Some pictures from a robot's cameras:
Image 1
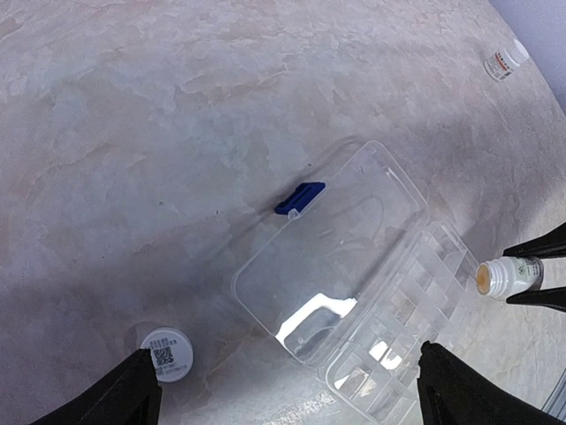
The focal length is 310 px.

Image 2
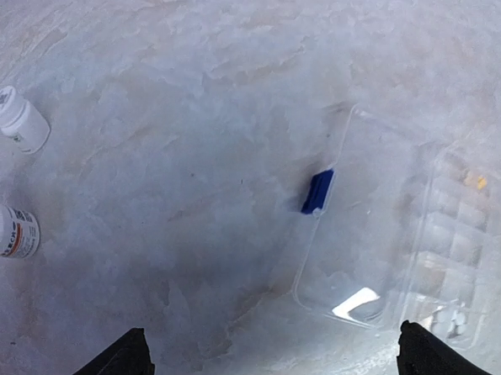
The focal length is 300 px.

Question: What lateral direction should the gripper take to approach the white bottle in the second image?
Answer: left

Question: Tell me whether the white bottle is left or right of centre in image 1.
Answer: right

